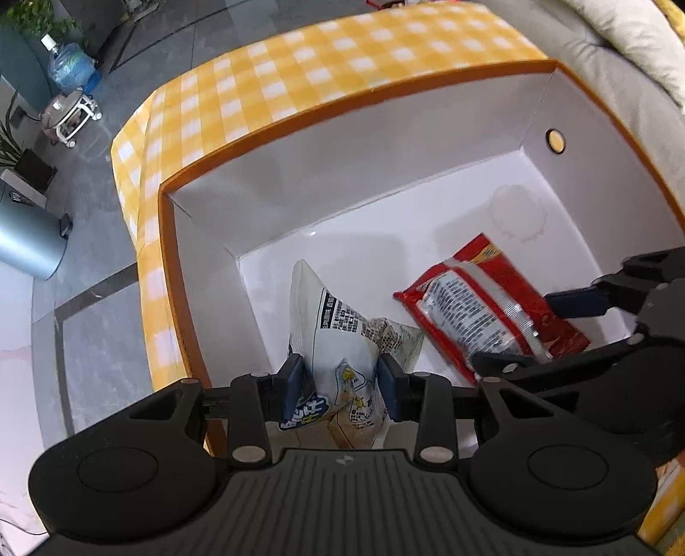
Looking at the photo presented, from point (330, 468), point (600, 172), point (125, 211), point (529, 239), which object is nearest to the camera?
point (330, 468)

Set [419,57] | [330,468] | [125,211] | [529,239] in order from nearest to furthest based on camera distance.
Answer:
1. [330,468]
2. [529,239]
3. [419,57]
4. [125,211]

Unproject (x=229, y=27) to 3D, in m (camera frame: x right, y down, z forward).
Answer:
(-0.585, -1.312, 1.139)

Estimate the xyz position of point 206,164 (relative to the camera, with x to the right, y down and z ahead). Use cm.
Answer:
(-7.7, -6.8, 15.8)

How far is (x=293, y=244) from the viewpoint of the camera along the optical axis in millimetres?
255

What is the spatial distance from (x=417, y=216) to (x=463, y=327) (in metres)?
0.10

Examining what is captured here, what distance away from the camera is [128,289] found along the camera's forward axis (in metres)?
0.72

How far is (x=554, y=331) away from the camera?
17.4 cm

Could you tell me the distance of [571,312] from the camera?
0.16 m

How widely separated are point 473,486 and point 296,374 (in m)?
0.08

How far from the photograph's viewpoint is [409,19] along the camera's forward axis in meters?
0.35

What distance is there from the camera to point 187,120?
32.7 centimetres

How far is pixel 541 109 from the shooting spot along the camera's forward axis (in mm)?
198

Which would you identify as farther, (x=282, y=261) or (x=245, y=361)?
(x=282, y=261)

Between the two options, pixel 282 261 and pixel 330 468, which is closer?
pixel 330 468

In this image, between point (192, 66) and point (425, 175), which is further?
point (192, 66)

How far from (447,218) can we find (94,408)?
3.163 ft

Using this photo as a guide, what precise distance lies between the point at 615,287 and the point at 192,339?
217mm

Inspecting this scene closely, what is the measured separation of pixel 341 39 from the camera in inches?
13.47

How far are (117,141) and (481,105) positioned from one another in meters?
0.53

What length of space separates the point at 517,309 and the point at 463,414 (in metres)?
0.12

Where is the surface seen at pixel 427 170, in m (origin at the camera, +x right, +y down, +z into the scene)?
(0.069, -0.097, 0.250)

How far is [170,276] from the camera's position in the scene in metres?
0.14
